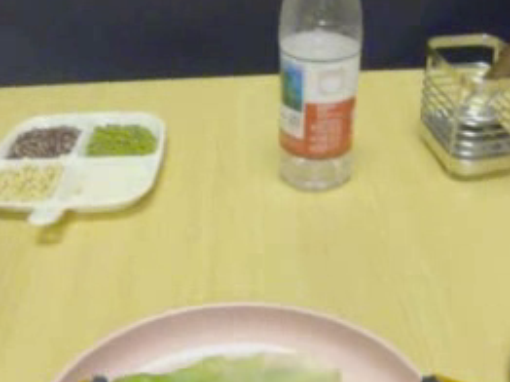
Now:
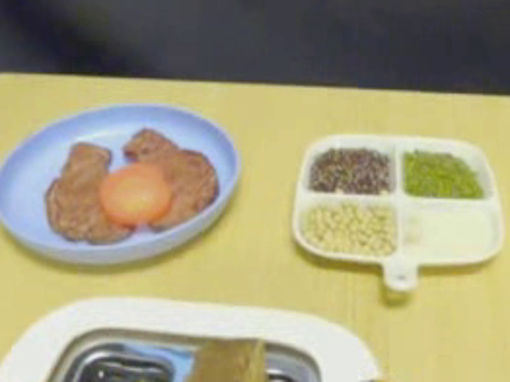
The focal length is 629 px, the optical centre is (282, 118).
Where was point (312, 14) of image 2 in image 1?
[52, 23]
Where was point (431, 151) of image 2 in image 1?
[120, 123]
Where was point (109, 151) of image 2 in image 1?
out of view
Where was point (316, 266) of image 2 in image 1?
out of view
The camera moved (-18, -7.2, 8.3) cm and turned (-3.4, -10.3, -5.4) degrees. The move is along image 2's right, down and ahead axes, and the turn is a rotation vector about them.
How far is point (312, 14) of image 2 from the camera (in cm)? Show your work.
Same point in image 1: (52, 23)
Lens distortion: too large to triangulate
Depth ≈ 73.7 cm
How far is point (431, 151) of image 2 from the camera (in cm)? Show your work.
Same point in image 1: (120, 123)
Lens distortion: too large to triangulate
Depth ≈ 53.5 cm
